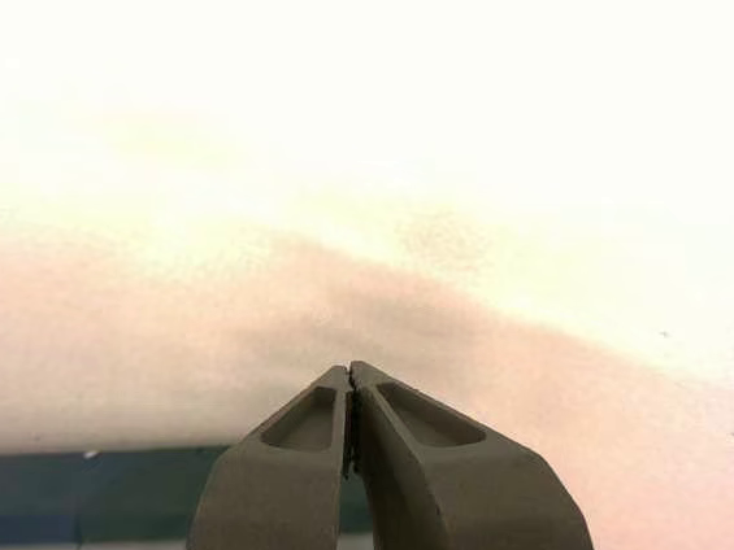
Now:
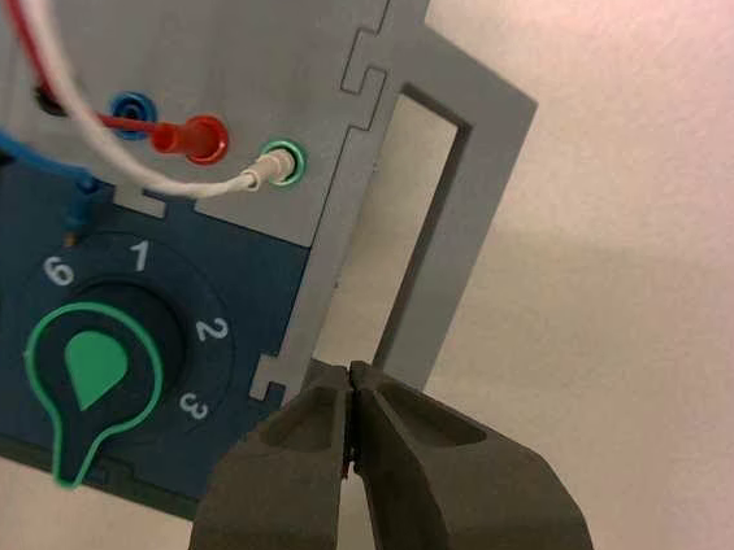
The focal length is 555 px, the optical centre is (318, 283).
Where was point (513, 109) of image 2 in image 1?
out of view
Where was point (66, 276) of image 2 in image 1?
out of view
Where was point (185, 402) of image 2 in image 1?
out of view
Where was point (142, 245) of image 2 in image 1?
out of view
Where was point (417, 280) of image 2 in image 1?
out of view
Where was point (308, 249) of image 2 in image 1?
out of view
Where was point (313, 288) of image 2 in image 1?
out of view
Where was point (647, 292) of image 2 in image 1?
out of view
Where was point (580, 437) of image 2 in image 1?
out of view
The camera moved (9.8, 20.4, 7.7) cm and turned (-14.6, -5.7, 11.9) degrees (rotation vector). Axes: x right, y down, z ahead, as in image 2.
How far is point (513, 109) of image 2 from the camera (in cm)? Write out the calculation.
In image 1: out of view, so can't triangulate
Depth by eye ≈ 15.6 cm
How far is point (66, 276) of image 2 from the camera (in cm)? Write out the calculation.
In image 1: out of view, so can't triangulate
Depth by eye ≈ 17.3 cm
